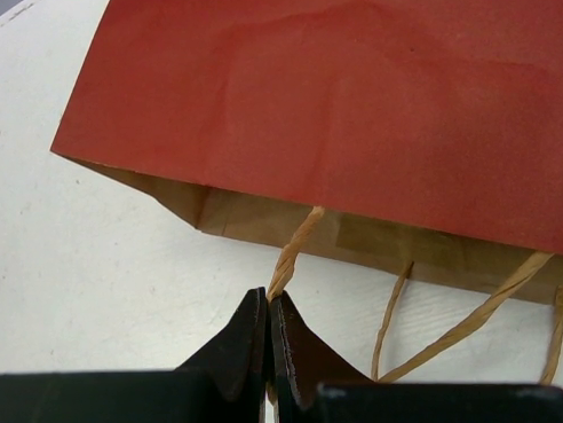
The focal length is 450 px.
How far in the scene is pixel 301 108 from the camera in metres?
0.164

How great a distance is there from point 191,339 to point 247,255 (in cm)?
6.7

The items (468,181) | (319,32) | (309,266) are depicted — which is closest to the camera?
(468,181)

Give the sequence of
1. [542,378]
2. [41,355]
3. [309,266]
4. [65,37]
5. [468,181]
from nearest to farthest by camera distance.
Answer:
[468,181]
[542,378]
[309,266]
[41,355]
[65,37]

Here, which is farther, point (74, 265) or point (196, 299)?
point (74, 265)

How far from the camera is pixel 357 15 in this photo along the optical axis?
0.168 meters

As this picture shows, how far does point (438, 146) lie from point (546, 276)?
4.72 inches

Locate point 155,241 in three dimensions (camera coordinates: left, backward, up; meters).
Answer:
(0.092, -0.325, -0.022)

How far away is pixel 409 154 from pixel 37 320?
1.084 ft

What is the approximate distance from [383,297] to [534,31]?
14.8cm

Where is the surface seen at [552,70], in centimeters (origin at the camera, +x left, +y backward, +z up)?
(-8.5, -14.4, 4.4)

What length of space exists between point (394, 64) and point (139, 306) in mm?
241

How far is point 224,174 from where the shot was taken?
0.166m

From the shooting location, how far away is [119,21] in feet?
0.677

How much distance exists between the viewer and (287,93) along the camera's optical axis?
167mm

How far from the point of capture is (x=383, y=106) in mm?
155

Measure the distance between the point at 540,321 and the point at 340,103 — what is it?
15.0 centimetres

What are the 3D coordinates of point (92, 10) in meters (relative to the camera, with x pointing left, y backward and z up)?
(0.184, -0.436, 0.194)

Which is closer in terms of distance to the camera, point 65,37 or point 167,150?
point 167,150

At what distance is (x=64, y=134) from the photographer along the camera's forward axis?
190mm

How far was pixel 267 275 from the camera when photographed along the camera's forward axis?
0.924 ft

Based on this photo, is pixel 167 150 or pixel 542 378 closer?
pixel 167 150

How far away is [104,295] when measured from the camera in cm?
33.1
